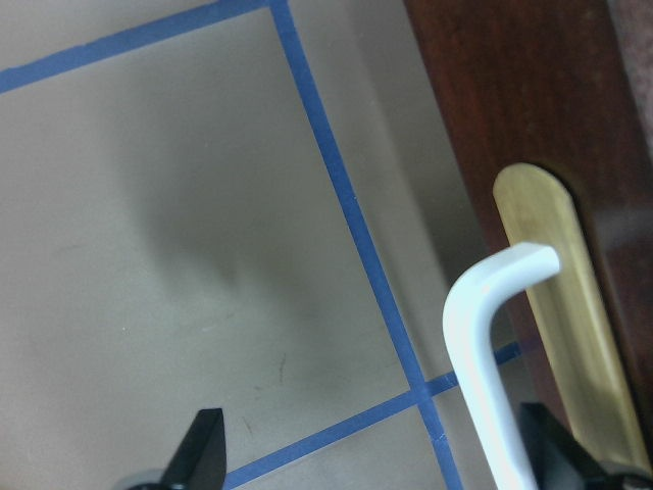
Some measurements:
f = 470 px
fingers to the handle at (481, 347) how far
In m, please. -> 0.059 m
